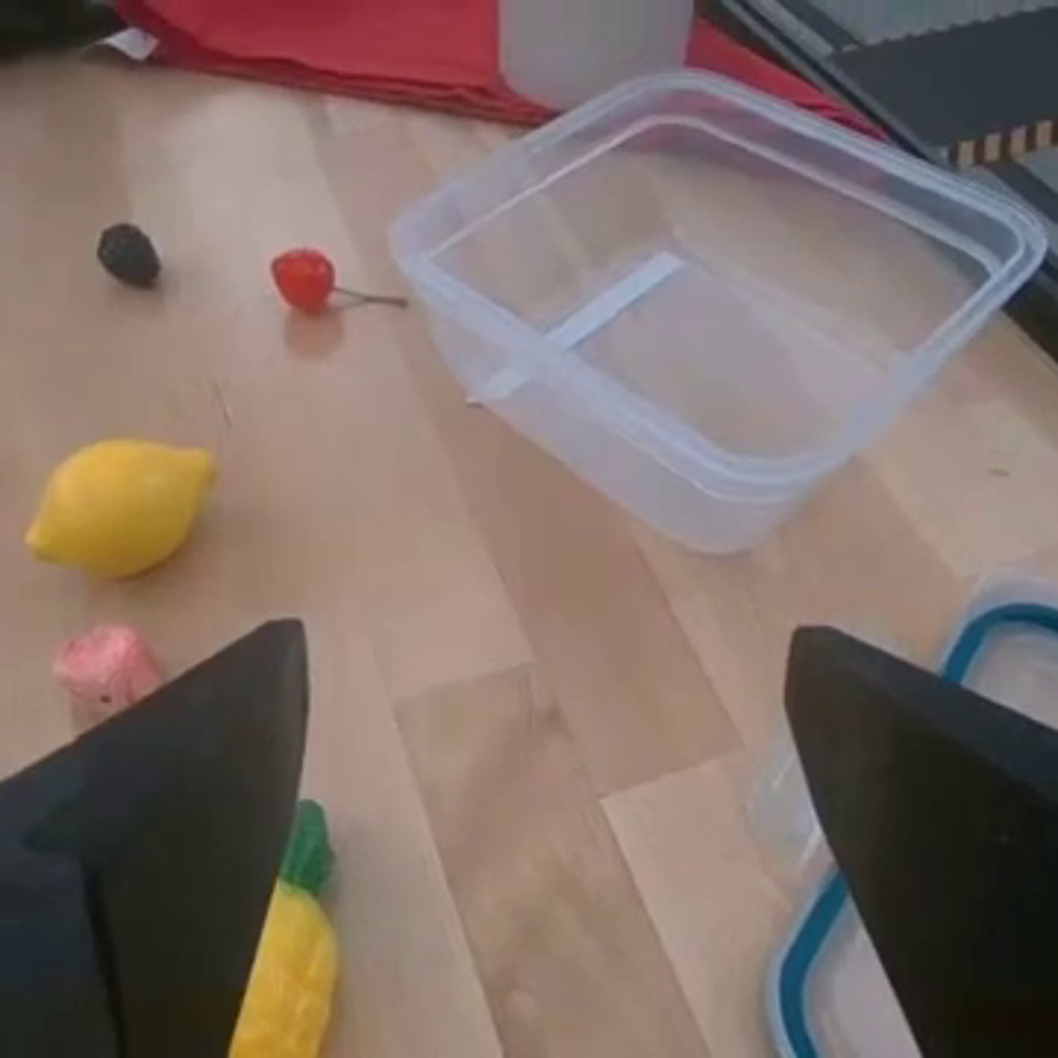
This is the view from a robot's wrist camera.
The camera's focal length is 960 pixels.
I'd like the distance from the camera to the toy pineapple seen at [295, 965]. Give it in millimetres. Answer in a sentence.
Along the camera's viewing axis, the toy pineapple seen at [295, 965] is 212 millimetres out.

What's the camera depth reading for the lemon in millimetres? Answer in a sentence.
The lemon appears at a camera distance of 298 millimetres.

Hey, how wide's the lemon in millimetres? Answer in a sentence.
The breadth of the lemon is about 46 millimetres.

